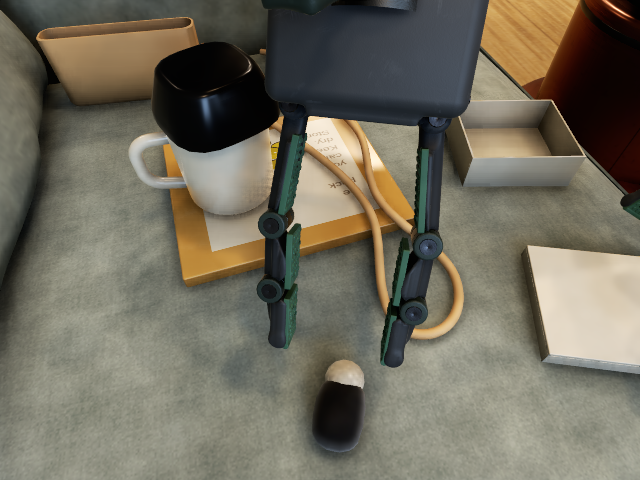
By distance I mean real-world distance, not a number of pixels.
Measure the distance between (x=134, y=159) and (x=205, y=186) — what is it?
0.204 ft

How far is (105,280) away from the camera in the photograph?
14.12 inches

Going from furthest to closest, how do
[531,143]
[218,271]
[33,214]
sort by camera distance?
1. [531,143]
2. [33,214]
3. [218,271]

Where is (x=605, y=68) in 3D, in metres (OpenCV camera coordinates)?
(0.497, -0.299, 0.722)

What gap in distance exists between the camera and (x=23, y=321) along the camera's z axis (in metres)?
0.335

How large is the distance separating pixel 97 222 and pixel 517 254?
15.48 inches

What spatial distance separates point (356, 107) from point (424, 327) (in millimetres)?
201

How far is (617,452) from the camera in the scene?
276 mm

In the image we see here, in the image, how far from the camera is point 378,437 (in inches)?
11.00

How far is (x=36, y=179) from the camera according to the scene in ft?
1.353

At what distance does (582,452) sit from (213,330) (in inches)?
10.75

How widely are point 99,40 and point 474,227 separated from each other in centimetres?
44.6

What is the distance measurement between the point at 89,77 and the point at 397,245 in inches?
16.09

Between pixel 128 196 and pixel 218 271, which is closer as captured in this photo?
pixel 218 271

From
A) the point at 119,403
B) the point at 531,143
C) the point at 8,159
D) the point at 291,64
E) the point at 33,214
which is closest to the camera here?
the point at 291,64

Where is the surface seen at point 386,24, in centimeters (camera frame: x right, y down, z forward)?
(2.8, -9.1, 17.6)

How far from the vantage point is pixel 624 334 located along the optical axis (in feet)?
1.011

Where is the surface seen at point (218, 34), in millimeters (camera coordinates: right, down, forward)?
(-151, -306, 617)

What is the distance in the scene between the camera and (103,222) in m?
0.399

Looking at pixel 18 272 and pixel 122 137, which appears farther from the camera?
pixel 122 137

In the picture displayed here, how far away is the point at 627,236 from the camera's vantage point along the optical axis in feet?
1.269

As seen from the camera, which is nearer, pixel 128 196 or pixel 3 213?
pixel 3 213

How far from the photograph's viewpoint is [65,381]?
0.305 m
